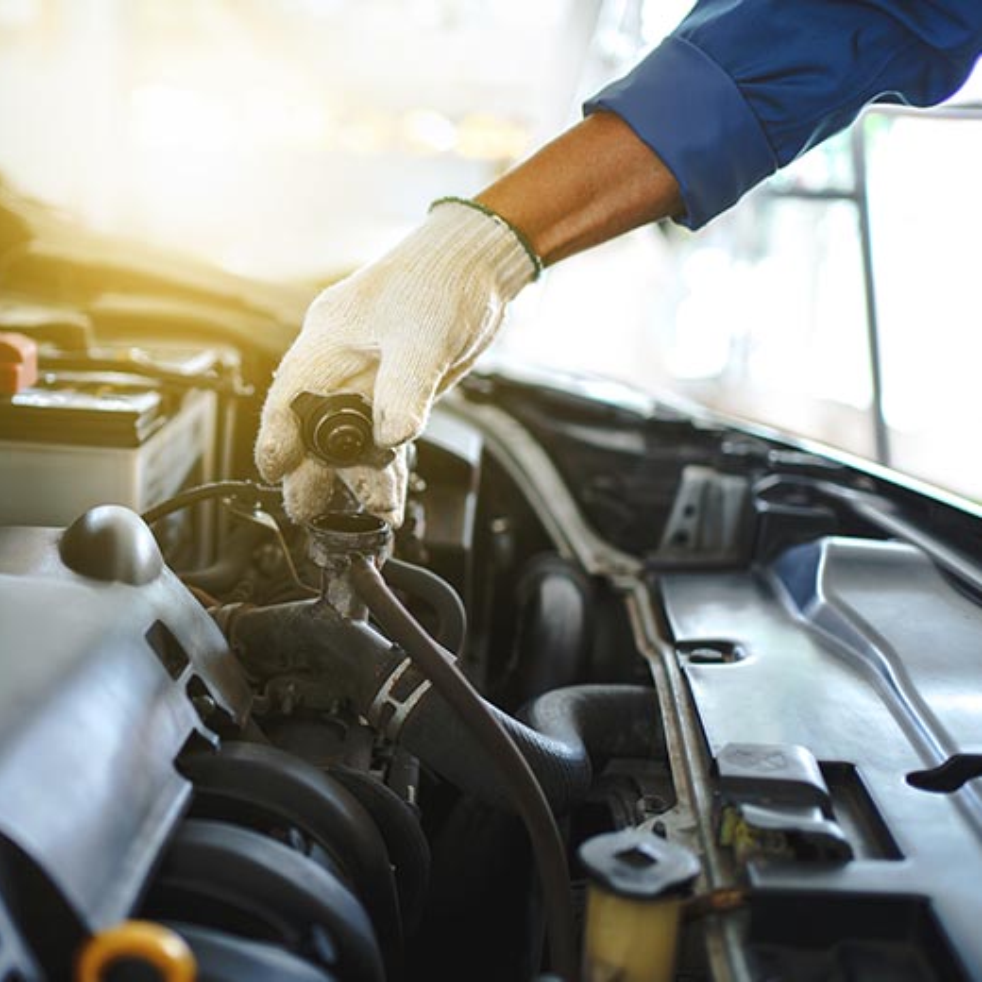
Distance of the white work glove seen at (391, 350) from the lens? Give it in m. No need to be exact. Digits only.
1.10
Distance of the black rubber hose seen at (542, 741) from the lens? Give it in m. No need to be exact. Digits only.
1.06
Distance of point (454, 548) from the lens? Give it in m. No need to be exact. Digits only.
1.46
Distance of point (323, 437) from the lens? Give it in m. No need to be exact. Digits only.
1.08
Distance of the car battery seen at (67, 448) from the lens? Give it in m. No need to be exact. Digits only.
1.24
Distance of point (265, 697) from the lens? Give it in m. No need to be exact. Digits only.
1.11
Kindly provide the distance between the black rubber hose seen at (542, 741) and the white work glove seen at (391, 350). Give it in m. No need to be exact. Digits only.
0.25
